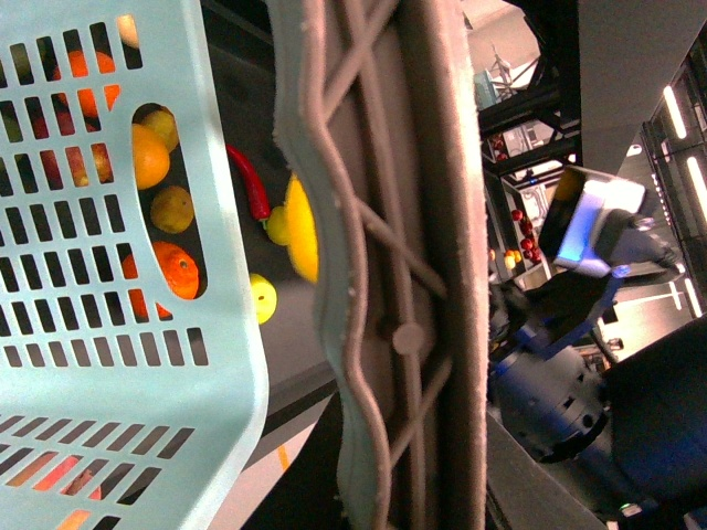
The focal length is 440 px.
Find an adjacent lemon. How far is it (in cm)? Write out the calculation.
Location: (172, 207)
Edges: (172, 186), (172, 233)
Size in the image = 233 - 186 = 47 px
Real size: about 6.4 cm
Distance from the camera = focal length * real size / size in the image = 440 * 6.4 / 47 = 59.9 cm
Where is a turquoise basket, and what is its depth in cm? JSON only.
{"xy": [140, 411], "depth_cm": 25.0}
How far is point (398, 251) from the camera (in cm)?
6.5
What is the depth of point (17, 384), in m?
0.257
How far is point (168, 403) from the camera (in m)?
0.247
